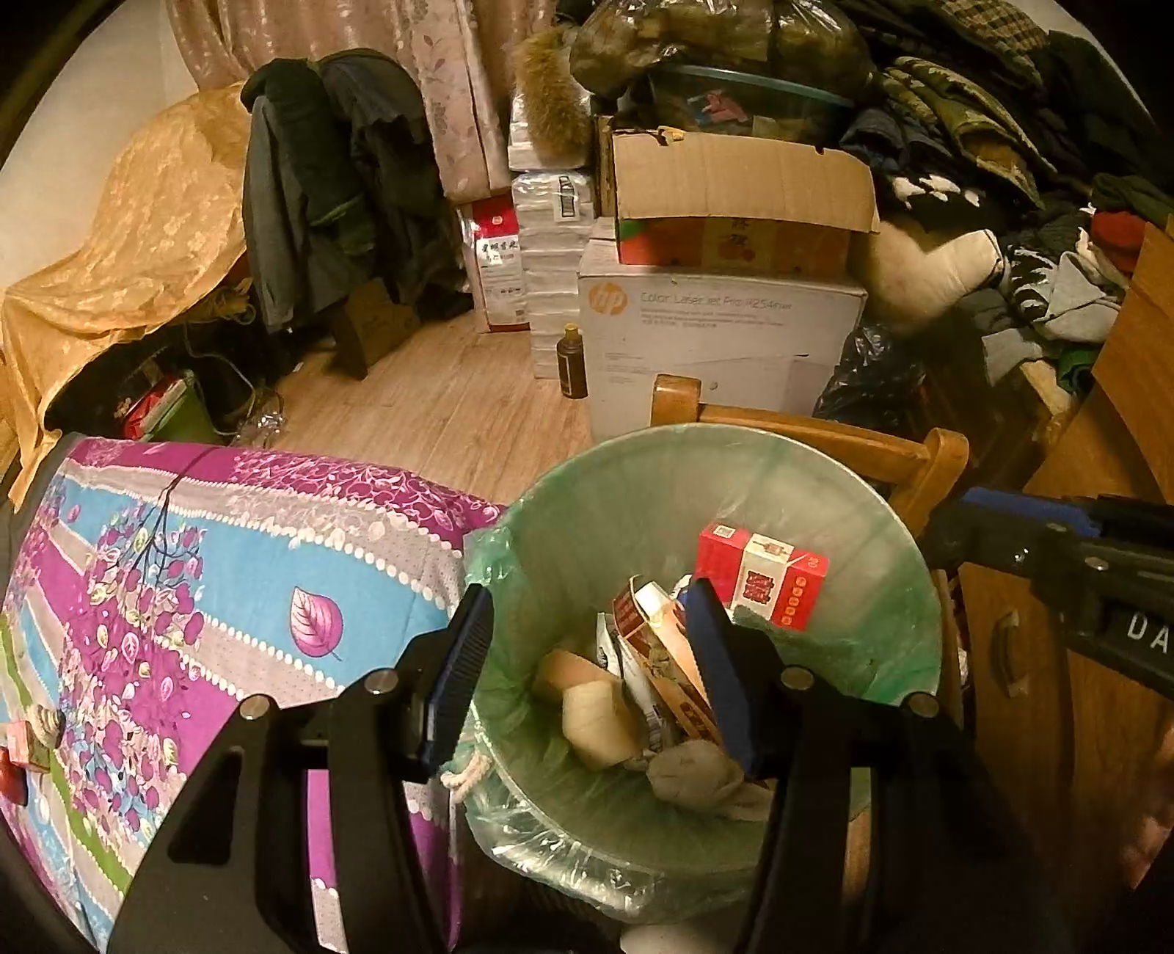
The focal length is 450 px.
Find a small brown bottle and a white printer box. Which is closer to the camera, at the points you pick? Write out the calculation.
Small brown bottle: pixel (571, 362), depth ≈ 106.0 cm
White printer box: pixel (718, 346), depth ≈ 73.7 cm
Comparison: 73.7 < 106.0
Closer: white printer box
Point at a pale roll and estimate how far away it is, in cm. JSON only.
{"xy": [597, 723], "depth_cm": 22.1}
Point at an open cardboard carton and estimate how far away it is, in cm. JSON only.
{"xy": [733, 199], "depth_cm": 49.5}
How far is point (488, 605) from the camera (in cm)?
11.2
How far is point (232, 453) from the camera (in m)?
0.34
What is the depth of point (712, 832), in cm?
17.3
